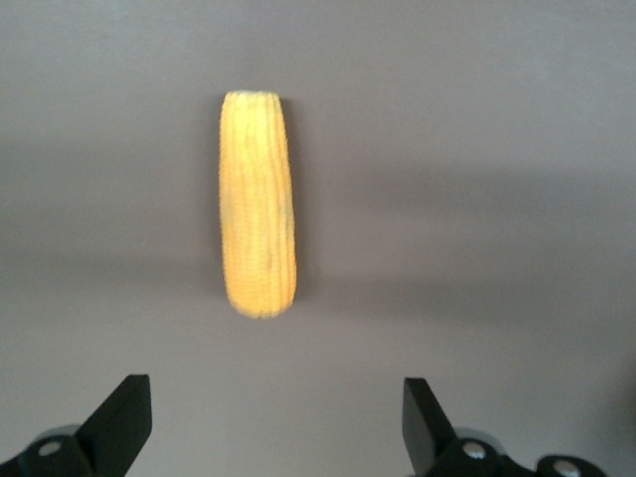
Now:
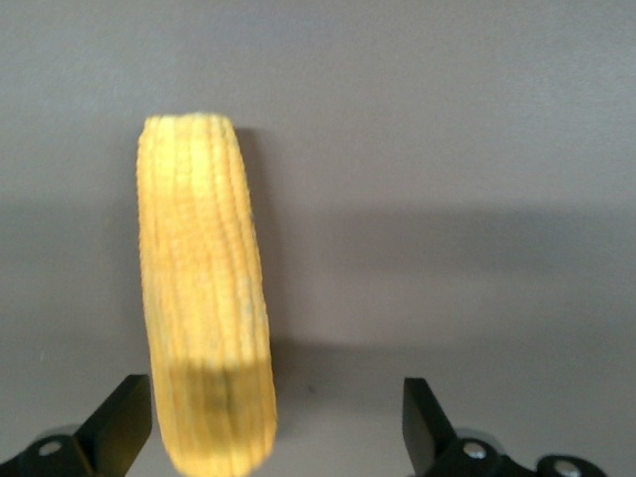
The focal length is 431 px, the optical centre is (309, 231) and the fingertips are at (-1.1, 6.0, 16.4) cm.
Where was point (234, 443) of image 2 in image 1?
[273, 290]
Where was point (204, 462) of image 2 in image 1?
[255, 300]
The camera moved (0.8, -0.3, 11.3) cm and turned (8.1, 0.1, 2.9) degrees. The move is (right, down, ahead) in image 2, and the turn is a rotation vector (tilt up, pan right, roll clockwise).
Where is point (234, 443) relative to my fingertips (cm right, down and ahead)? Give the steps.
In image 1: (273, 290)
Lens distortion: small
With the camera's turn undone = (273, 290) rotated by (-8.1, -0.1, -2.9) degrees = (276, 356)
Disparity in y = 356 - 443 = -87 px
Pixels from centre = 356 - 231 = 125 px
Depth = (focal length * move down - pixels from centre * move ahead) / disparity = (431 * (-0.3) - 125 * 11.3) / (-87) = (-129.3 - 1412.5) / (-87) = -1541.8 / (-87) = 17.7 cm
Right of the camera = (x - centre x) * depth / focal length = (234 - 309) * 17.7 / 431 = -3.1 cm
Down from the camera = (y - centre y) * depth / focal length = (443 - 231) * 17.7 / 431 = 8.7 cm
Offset = (right, down, depth) - fingertips = (-3.1, 8.7, 17.7) - (-1.1, 6.0, 16.4) = (-2.0, 2.7, 1.3) cm
Between the fingers? no
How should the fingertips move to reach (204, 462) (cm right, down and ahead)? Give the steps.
In image 1: (255, 300)
Lens distortion: small
With the camera's turn undone = (255, 300) rotated by (-8.1, -0.1, -2.9) degrees = (258, 367)
Disparity in y = 367 - 462 = -95 px
Pixels from centre = 367 - 231 = 136 px
Depth = (focal length * move down - pixels from centre * move ahead) / disparity = (431 * (-0.3) - 136 * 11.3) / (-95) = (-129.3 - 1536.8) / (-95) = -1666.1 / (-95) = 17.5 cm
Right of the camera = (x - centre x) * depth / focal length = (204 - 309) * 17.5 / 431 = -4.3 cm
Down from the camera = (y - centre y) * depth / focal length = (462 - 231) * 17.5 / 431 = 9.4 cm
Offset = (right, down, depth) - fingertips = (-4.3, 9.4, 17.5) - (-1.1, 6.0, 16.4) = (-3.2, 3.4, 1.1) cm
Between the fingers? no
